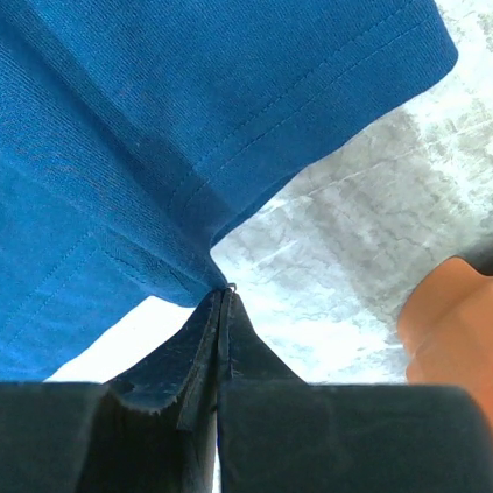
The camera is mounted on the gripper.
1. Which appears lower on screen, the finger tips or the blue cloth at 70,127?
the finger tips
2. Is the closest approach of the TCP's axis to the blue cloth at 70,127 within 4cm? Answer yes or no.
no
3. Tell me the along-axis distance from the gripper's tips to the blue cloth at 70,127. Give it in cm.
0.8
